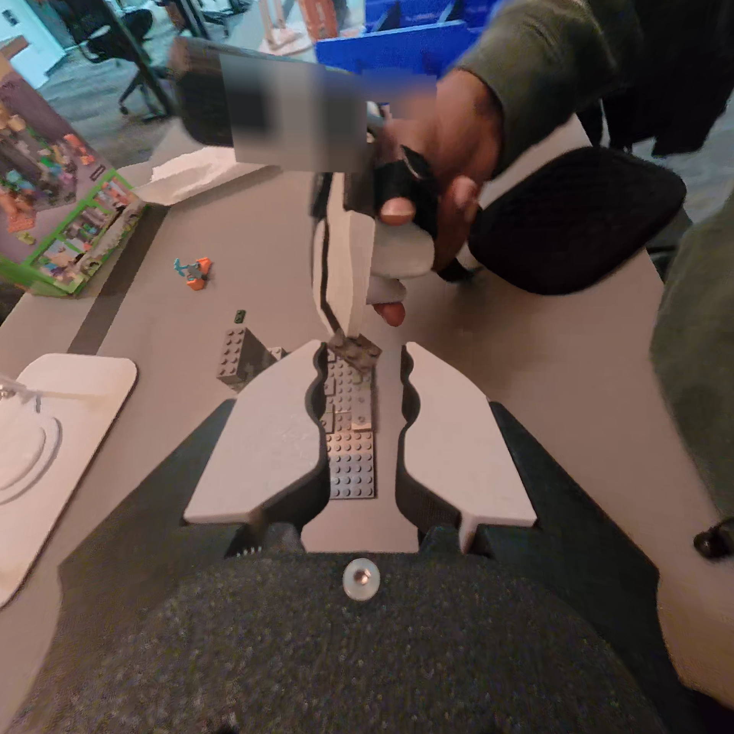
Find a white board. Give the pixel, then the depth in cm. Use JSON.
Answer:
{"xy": [59, 417], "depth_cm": 31.3}

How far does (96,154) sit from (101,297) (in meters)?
0.20

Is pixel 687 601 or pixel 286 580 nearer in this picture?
pixel 286 580

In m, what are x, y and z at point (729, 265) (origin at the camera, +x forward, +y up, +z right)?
(0.181, 0.060, 0.213)

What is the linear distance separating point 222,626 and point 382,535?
185 millimetres

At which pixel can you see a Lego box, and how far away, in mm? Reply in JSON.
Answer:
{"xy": [51, 206], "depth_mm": 382}

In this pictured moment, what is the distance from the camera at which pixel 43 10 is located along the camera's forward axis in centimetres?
390.1

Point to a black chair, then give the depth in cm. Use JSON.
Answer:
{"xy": [576, 222], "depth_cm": 27.3}

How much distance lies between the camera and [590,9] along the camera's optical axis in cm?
17.8

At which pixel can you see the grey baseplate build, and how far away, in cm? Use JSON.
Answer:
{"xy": [351, 449], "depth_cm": 23.8}

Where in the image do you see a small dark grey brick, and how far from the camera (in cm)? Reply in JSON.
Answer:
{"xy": [355, 351], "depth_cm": 14.6}

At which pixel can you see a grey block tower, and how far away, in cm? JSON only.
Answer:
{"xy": [238, 353], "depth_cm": 21.7}

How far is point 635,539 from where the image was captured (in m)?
0.18

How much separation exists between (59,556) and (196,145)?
736 millimetres

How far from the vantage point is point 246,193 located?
0.45 metres

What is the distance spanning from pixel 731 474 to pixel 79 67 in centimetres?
659.1

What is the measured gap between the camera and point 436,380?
4.00 inches

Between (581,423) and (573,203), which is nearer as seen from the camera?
(581,423)

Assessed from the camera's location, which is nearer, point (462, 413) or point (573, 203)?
point (462, 413)

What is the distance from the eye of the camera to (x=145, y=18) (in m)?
2.43

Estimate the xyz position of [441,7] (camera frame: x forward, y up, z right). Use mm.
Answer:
(561, 656, 136)

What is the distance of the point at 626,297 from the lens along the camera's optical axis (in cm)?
25.2

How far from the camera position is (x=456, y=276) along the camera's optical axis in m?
0.28
